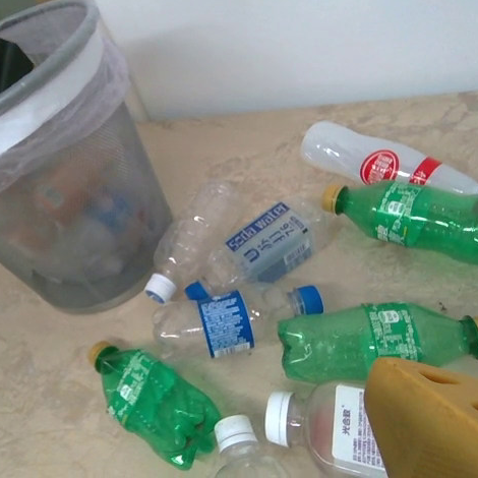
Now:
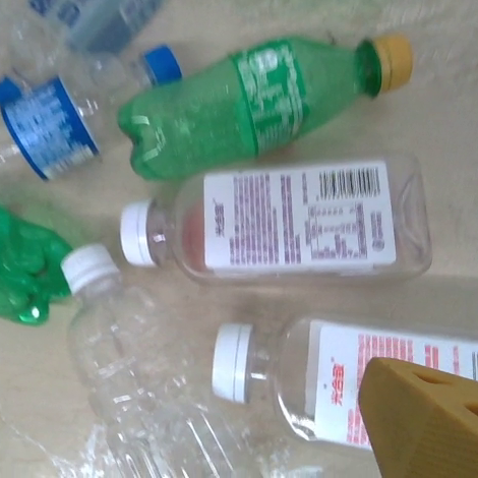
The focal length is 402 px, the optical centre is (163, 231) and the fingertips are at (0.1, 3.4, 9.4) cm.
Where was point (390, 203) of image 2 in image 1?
out of view
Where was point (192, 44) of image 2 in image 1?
[331, 286]
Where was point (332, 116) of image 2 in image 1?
[441, 364]
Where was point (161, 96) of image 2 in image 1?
[311, 321]
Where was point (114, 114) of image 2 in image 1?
[275, 325]
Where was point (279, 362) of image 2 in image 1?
out of view
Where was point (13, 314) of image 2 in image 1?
[170, 453]
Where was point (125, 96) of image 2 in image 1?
[282, 314]
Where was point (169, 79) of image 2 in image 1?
[314, 309]
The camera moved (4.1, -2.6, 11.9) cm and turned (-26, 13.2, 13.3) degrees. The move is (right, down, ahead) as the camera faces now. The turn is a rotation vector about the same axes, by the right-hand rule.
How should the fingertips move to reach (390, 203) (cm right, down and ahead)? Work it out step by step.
Same point in image 1: out of view, so can't triangulate
Depth by eye ≈ 19.4 cm
Right of the camera = (x - centre x) · depth / focal length = (390 - 163) · 19.4 / 402 = 11.0 cm
Down from the camera = (y - centre y) · depth / focal length = (203 - 231) · 19.4 / 402 = -1.4 cm
Offset = (right, down, depth) - fingertips = (11.0, -1.4, 19.4) - (0.1, 3.4, 9.4) = (10.9, -4.8, 10.0) cm
Between the fingers? no
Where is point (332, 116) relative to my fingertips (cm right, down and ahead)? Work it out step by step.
Same point in image 1: (441, 364)
Lens distortion: small, but the point shifts too little to triangulate reliably
Depth by eye ≈ 21.9 cm
Right of the camera = (x - centre x) · depth / focal length = (332 - 163) · 21.9 / 402 = 9.2 cm
Down from the camera = (y - centre y) · depth / focal length = (116 - 231) · 21.9 / 402 = -6.3 cm
Offset = (right, down, depth) - fingertips = (9.2, -6.3, 21.9) - (0.1, 3.4, 9.4) = (9.1, -9.7, 12.5) cm
Between the fingers? no
